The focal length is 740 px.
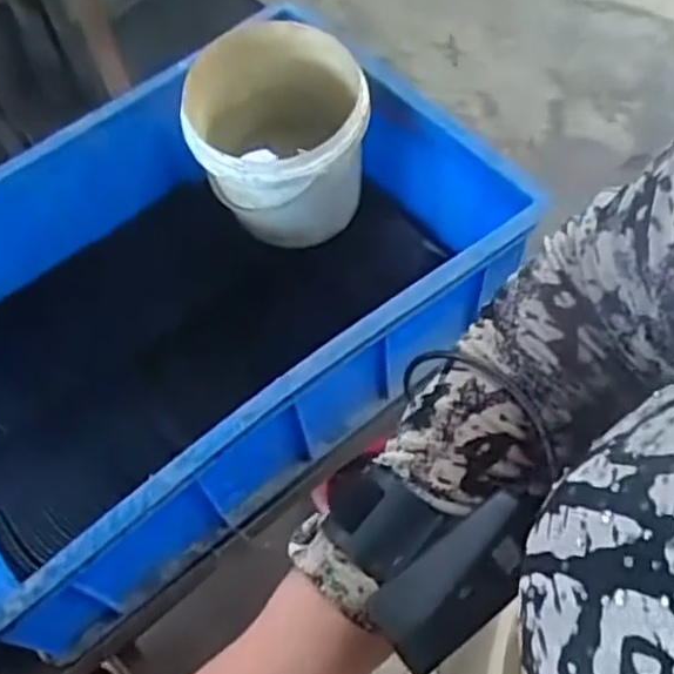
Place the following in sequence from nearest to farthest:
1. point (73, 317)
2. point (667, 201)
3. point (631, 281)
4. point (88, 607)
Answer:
point (667, 201) < point (631, 281) < point (88, 607) < point (73, 317)

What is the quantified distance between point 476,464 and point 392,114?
1.576 ft

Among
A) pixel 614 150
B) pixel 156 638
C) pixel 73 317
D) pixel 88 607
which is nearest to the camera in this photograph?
pixel 88 607

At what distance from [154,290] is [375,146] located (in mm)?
262

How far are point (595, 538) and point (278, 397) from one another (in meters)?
0.354

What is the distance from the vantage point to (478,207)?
73.2cm

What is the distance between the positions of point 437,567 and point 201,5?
155.1 cm

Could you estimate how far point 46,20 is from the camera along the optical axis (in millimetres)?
1670

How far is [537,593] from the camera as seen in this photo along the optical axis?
0.660 ft

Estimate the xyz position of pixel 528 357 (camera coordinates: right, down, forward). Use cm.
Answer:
(7.7, 0.8, 29.7)

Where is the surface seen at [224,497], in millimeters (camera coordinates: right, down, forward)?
(-88, 127, 587)

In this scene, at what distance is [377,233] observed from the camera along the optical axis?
791mm

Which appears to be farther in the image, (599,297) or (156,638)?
(156,638)

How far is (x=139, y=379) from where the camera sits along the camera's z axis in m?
0.719

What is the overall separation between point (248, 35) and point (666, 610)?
2.049ft

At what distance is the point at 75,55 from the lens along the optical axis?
1676 mm

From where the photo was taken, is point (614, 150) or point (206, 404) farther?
point (614, 150)

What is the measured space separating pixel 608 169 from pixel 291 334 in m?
1.223

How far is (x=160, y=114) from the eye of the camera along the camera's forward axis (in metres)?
0.695

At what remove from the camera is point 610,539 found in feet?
0.609

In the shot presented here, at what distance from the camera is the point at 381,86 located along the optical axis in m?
0.684

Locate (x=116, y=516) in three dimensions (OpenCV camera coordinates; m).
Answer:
(-0.143, 0.117, 0.486)
